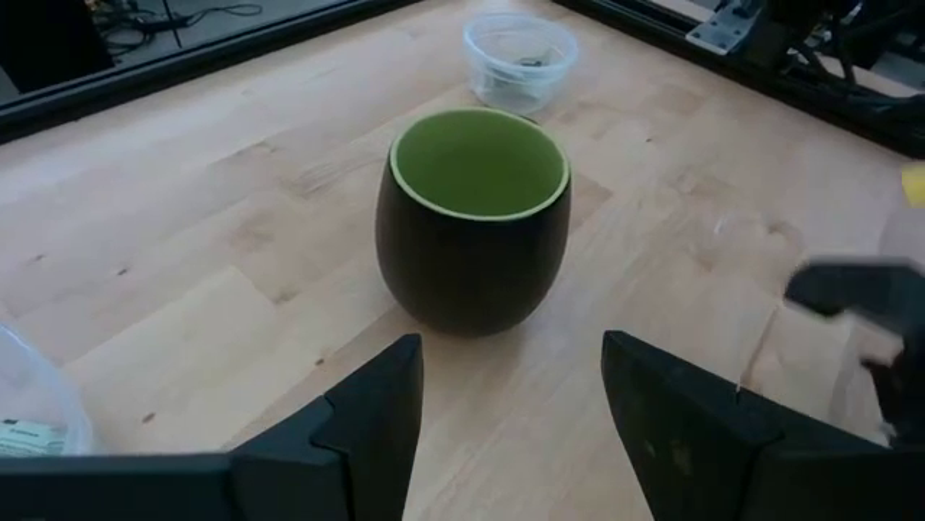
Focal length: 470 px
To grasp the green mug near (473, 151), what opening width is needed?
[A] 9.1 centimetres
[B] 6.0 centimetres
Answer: A
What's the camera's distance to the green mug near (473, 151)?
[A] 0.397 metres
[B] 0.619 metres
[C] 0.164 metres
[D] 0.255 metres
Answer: D
